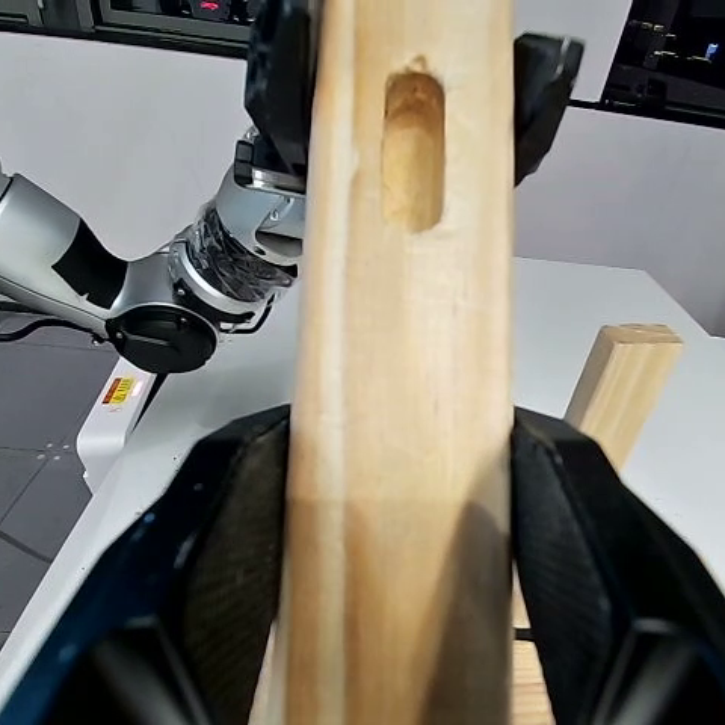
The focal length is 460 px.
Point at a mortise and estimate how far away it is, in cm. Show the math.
Pixel: (414, 127)
Endpoints: (411, 231), (416, 73)
Span in pixels = √((416 − 411)² + (231 − 73)²) = 158 px
Physical span ≈ 3.2 cm
Depth = focal length × physical span ÷ span in pixels = 460 × 3.2 ÷ 158 = 9.3 cm
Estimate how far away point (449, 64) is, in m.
0.088
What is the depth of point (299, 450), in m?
0.081
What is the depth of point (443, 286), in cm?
8.4
